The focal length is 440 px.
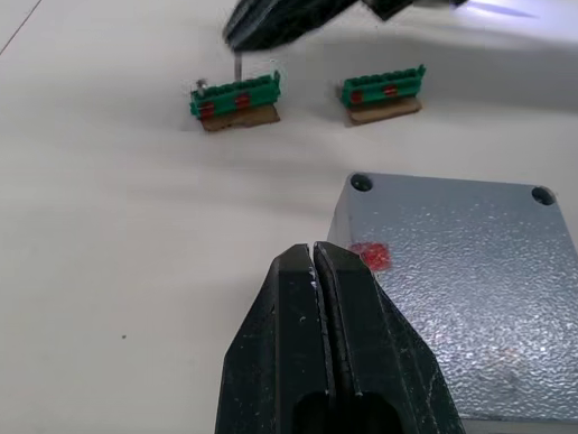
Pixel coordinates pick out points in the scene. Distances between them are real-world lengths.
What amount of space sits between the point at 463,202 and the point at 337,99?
0.114m

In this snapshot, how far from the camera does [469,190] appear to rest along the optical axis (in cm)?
13.8

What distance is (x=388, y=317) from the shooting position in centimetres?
7.4

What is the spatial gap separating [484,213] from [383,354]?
86 millimetres

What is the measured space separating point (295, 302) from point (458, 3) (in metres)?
0.201

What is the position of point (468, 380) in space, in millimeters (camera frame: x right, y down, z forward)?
(42, 38, 102)

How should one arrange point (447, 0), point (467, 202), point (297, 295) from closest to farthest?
point (297, 295)
point (467, 202)
point (447, 0)

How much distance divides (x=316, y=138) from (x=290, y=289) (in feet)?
0.499

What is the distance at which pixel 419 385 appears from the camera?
61 mm

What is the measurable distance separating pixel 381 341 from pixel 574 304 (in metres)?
0.081

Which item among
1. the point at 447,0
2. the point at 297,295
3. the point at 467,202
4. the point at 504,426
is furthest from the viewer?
the point at 447,0

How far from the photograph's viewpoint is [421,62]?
251 mm

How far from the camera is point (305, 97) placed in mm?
227

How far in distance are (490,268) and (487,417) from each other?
0.130 feet

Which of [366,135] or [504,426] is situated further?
[366,135]

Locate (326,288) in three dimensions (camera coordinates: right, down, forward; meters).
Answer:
(0.007, 0.014, 0.083)

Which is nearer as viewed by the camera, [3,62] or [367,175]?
[367,175]

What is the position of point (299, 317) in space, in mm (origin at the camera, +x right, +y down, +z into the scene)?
(2, 16, 69)

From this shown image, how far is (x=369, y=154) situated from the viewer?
219 millimetres

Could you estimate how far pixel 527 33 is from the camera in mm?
289

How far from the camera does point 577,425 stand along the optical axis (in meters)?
0.105

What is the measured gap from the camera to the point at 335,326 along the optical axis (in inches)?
2.70
